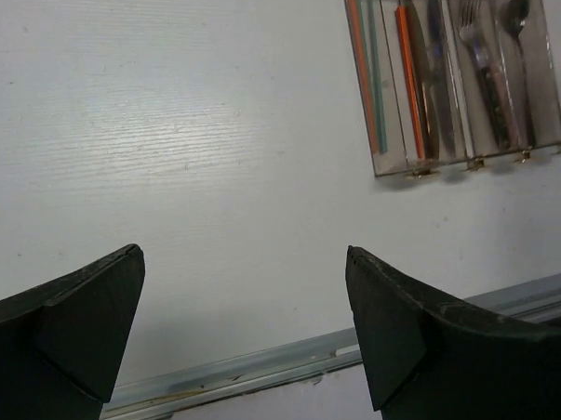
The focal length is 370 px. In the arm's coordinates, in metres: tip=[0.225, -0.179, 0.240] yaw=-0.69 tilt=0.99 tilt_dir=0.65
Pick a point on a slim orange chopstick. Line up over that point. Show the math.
Slim orange chopstick: pixel (400, 12)
Spot straight below the gripper: (176, 245)
Error right in the image ≈ 0.263 m
Error up in the image ≈ 0.287 m
Image right, in the arm's axes = (cos(yaw), sin(yaw)) = (cos(-0.69), sin(-0.69)) = (0.771, -0.637)
Image up, in the arm's axes = (-sin(yaw), cos(yaw)) = (0.637, 0.771)
Move = error right × image right + error up × image up = 0.263 × (0.771, -0.637) + 0.287 × (0.637, 0.771) = (0.386, 0.054) m
Goal = tip + move = (0.225, -0.179) + (0.386, 0.054) = (0.611, -0.125) m
Distance to move = √(0.386² + 0.054²) = 0.390 m
Lined up before moving (within 0.02 m)? 0.390 ≥ 0.02, so no
